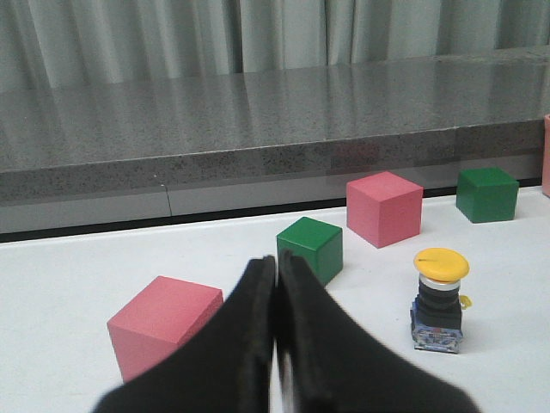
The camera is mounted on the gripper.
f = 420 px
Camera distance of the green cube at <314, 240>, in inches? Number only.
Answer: 15.9
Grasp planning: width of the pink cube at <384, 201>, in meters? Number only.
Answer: 0.081
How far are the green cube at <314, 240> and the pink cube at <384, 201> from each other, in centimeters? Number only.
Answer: 9.7
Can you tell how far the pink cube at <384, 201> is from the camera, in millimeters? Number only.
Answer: 448
